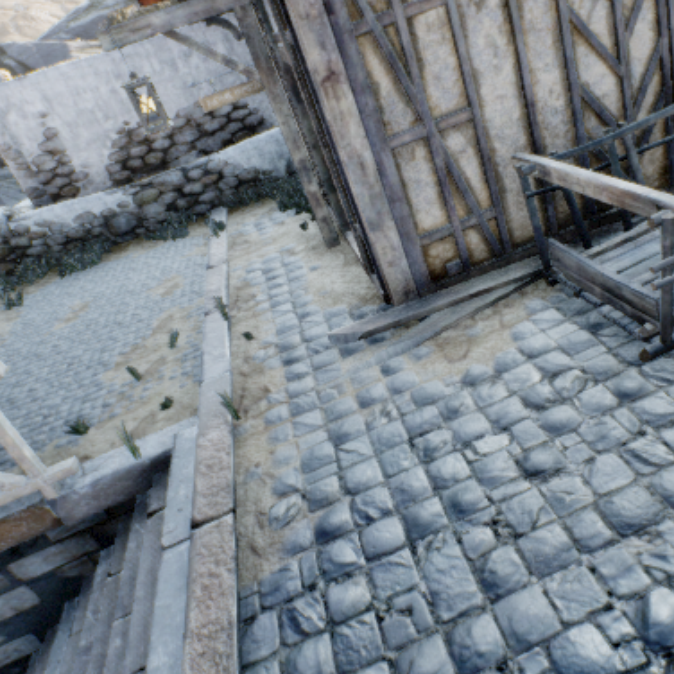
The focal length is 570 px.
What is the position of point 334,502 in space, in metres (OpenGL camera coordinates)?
(0.01, -1.00, -3.63)

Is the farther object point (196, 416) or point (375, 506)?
point (196, 416)

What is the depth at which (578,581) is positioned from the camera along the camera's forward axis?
2.65m

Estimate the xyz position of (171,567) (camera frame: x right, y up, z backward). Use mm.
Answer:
(-958, -1348, -3668)

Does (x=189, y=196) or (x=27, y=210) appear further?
(x=27, y=210)

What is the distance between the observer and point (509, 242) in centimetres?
503

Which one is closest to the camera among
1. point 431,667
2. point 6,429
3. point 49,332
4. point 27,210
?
point 431,667

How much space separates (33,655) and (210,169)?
7.19 meters

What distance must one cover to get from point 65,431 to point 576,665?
4.70 meters

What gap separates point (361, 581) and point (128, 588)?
1.91m

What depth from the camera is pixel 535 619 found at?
260cm

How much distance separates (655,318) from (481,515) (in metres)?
1.70

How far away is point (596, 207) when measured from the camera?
5016 mm

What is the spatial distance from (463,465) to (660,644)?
136 cm

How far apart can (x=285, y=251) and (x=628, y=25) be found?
4.65m

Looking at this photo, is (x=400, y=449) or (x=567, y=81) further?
(x=567, y=81)

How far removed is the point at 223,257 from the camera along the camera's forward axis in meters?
7.99

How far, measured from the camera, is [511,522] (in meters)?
3.03

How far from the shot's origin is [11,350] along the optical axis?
7.88 meters

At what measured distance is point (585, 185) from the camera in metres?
3.66

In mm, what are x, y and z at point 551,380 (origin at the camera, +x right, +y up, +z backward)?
(1455, -288, -3772)

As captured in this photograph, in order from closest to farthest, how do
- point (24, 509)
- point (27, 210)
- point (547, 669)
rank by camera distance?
point (547, 669) < point (24, 509) < point (27, 210)

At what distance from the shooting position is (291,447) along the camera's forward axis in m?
4.21
